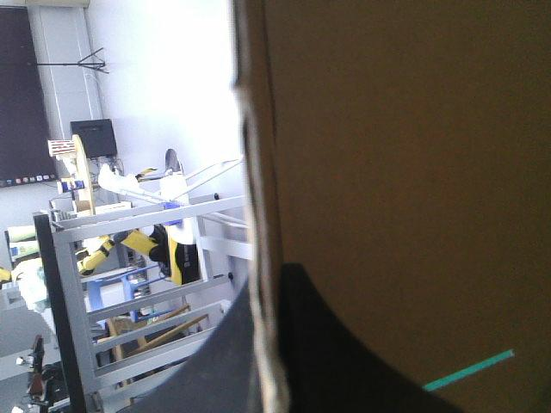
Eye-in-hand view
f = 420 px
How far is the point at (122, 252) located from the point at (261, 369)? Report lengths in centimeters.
Approximately 637.0 centimeters.
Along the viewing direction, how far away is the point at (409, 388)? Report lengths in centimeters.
6.3 centimeters or so.
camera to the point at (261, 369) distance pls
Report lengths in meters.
About 0.070 meters.
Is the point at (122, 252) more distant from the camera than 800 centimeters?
no
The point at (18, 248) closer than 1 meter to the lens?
no
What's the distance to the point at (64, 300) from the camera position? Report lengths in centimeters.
188.9 centimeters from the camera.
